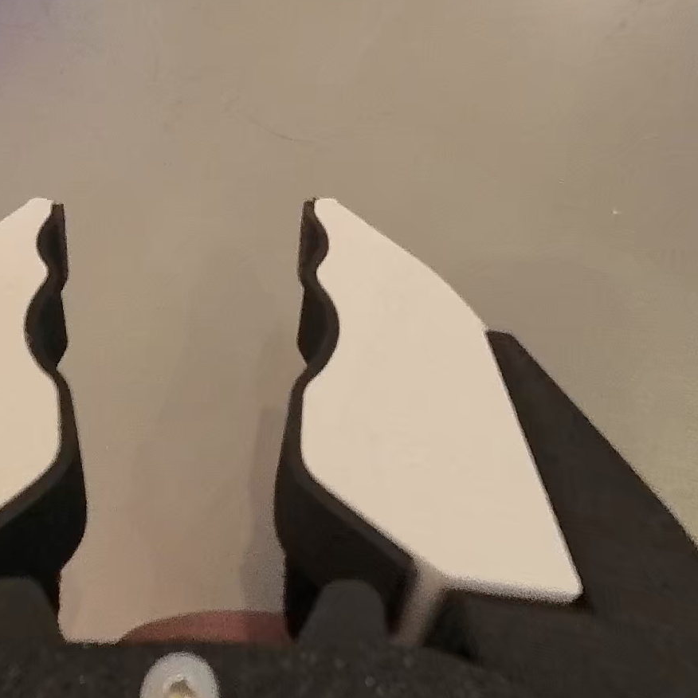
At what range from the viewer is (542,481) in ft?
0.27

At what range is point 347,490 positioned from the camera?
0.07 m

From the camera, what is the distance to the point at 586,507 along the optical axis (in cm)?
7.9

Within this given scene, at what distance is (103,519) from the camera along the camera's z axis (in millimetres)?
178

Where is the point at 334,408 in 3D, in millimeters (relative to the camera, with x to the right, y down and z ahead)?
(-3, 7, 83)

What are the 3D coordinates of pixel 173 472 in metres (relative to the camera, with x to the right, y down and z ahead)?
(-0.051, 0.035, 0.184)

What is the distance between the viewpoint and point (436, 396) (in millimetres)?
88

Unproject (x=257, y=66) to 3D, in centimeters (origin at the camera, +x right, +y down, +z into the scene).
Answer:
(-4.1, -12.9, 27.8)

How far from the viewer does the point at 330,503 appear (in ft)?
0.24

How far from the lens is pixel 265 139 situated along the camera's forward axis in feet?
0.82

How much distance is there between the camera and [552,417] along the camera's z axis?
0.291 feet

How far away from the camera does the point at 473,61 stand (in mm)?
258

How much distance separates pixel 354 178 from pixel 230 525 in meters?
0.13
